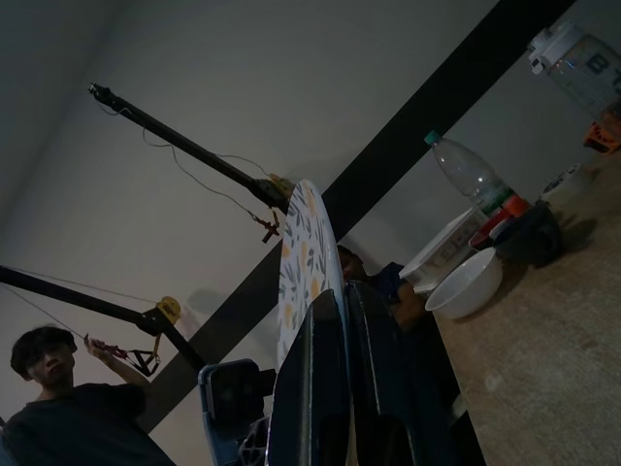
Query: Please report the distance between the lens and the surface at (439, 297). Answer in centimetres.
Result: 73.5
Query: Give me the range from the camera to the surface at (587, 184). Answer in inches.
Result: 28.2
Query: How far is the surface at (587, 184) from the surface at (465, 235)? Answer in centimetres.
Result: 22.9
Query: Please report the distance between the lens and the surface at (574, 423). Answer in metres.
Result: 0.280
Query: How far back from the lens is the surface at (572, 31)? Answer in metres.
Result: 0.565
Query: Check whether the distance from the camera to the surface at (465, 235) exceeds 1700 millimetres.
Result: no
